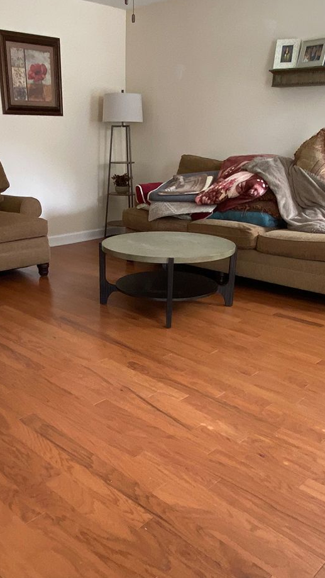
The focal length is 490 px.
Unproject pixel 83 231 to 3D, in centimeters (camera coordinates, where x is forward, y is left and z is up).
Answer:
(542, 87, 61)

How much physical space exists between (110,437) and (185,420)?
32 cm

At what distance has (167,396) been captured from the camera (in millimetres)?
2111

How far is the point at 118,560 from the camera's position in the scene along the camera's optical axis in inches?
49.8

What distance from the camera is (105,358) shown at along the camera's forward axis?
244 centimetres

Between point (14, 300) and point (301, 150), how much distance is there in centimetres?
247

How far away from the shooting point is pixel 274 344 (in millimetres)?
2719

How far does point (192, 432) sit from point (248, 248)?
6.50 feet

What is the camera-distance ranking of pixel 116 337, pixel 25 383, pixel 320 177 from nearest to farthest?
pixel 25 383 → pixel 116 337 → pixel 320 177

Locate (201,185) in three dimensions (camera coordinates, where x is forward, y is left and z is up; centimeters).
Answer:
(414, -31, 83)

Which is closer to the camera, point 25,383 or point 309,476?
point 309,476

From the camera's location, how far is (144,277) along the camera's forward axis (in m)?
3.45

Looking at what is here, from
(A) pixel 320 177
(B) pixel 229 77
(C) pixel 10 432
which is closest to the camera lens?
(C) pixel 10 432

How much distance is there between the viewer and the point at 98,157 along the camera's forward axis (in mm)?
5427

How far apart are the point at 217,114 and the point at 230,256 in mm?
2228

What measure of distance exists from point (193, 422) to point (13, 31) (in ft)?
13.1

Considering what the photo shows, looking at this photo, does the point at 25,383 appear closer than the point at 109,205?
Yes

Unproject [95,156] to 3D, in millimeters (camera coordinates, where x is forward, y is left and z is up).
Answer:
(5395, 728, 1410)

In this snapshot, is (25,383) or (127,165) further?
(127,165)

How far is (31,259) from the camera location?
12.3 ft

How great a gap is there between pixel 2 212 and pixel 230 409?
2.69 metres

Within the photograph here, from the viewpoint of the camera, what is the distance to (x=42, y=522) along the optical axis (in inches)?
54.5

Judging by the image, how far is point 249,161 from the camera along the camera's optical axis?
405 cm
